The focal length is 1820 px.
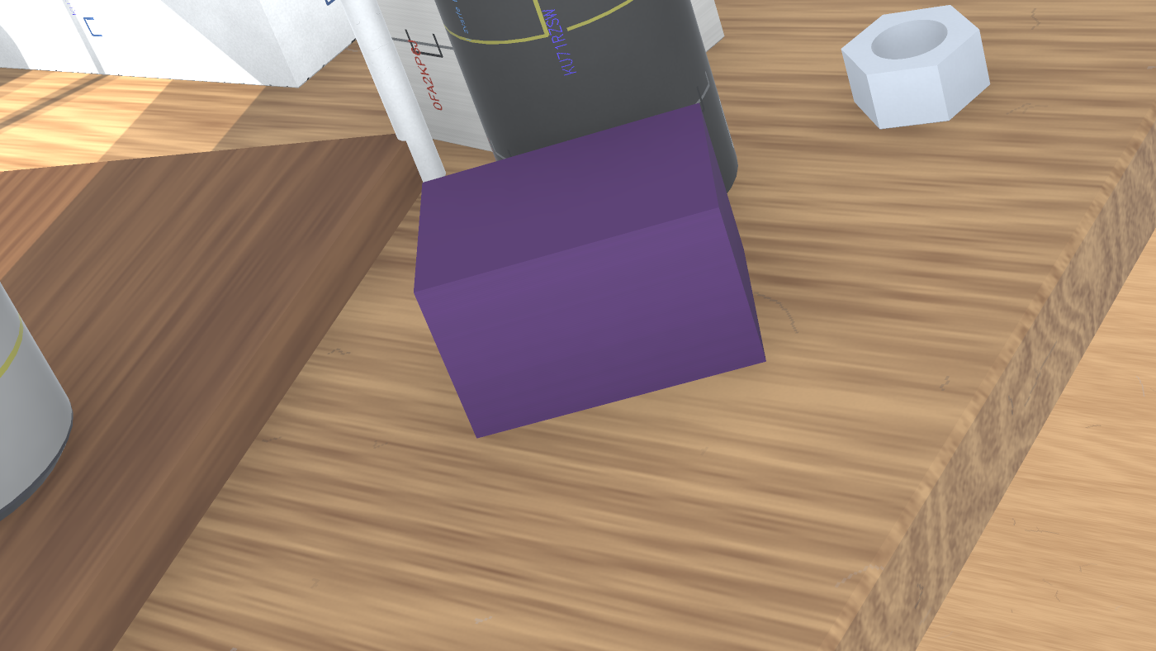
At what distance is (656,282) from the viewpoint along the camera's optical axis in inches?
15.91

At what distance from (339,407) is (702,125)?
0.115 m

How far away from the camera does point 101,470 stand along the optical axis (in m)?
0.435

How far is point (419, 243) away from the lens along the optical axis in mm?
421

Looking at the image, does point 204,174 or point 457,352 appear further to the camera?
point 204,174

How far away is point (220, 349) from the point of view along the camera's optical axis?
0.463 metres

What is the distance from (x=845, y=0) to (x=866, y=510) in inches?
8.98

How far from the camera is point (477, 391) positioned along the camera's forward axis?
16.51 inches

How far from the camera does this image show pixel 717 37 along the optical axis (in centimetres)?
55.1

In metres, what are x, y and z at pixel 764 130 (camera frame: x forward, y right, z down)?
(0.502, 0.051, -0.054)

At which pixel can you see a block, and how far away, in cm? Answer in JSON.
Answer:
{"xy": [585, 273], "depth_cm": 40.2}

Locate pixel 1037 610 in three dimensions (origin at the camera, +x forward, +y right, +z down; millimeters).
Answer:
(1119, 282, 175)

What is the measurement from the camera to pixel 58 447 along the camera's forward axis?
0.438m

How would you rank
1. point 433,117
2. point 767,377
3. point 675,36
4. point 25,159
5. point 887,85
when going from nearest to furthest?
1. point 767,377
2. point 675,36
3. point 887,85
4. point 433,117
5. point 25,159

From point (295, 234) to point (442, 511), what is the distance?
0.123 metres

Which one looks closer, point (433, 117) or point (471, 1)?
point (471, 1)

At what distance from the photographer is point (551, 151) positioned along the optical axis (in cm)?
43.7

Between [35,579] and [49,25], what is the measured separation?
332mm
